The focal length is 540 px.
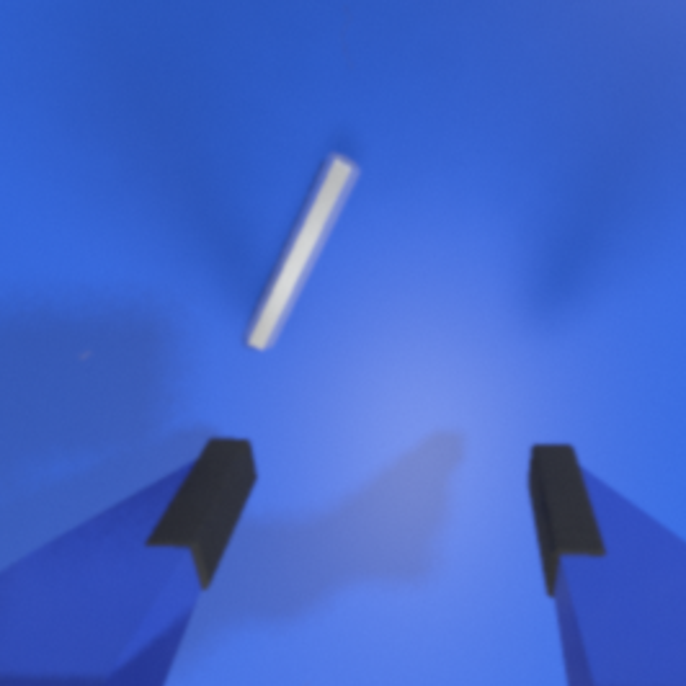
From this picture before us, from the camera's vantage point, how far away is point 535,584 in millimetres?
149

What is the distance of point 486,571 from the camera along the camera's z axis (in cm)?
15.0

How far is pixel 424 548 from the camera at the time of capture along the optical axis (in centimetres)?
14.9

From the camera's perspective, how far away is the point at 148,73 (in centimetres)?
10.1

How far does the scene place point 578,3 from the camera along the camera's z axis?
81 millimetres
